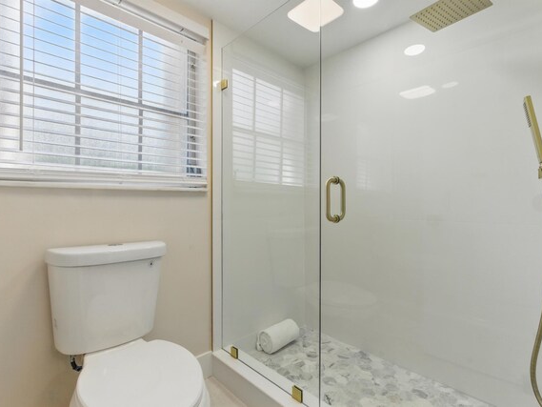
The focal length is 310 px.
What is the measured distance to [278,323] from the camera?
183cm

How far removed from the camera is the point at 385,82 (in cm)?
167

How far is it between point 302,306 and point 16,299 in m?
1.35

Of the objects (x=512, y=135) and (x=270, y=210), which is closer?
(x=512, y=135)

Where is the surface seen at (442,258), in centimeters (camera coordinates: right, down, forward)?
(85, 27, 153)

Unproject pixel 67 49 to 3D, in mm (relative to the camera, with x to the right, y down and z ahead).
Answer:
(-863, -655, 1347)

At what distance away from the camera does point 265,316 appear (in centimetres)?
185

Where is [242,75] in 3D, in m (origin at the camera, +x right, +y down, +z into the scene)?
(-0.16, -0.74, 1.81)

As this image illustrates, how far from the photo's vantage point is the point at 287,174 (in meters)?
1.84

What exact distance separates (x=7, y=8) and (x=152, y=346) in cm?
142

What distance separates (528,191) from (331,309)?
1.12m

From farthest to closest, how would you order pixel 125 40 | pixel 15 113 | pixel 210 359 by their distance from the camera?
pixel 210 359
pixel 125 40
pixel 15 113

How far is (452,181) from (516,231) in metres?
0.33

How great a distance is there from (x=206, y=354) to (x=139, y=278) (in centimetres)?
73

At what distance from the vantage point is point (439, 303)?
1539mm

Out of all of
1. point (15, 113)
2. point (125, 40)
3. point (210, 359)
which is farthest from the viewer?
point (210, 359)

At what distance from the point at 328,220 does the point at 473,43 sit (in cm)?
108

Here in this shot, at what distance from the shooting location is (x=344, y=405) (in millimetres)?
1403

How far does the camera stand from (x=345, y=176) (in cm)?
175

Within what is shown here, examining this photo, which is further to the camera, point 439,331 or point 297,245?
point 297,245

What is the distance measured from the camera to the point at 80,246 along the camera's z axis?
1.35m

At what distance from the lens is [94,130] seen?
4.65 ft
